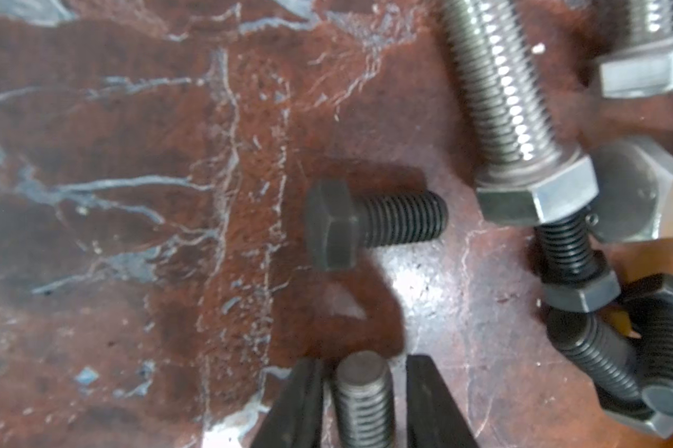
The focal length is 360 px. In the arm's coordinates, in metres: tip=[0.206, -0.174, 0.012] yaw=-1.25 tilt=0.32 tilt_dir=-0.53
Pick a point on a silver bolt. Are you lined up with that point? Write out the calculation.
Silver bolt: pixel (363, 417)
Spot straight below the gripper: (363, 375)
Error right in the image ~ -0.003 m
Error up in the image ~ -0.005 m
Image right, in the arm's axes = (cos(yaw), sin(yaw)) = (cos(-1.25), sin(-1.25)) = (0.315, -0.949)
Image up, in the arm's axes = (-sin(yaw), cos(yaw)) = (0.949, 0.315)
Move = error right * image right + error up * image up = -0.003 * (0.315, -0.949) + (-0.005) * (0.949, 0.315) = (-0.006, 0.001) m
Goal = tip + move = (0.206, -0.174) + (-0.006, 0.001) = (0.200, -0.173) m
Distance to move = sqrt((-0.006)**2 + 0.001**2) = 0.006 m
Lined up (within 0.02 m)? 0.006 < 0.02, so yes
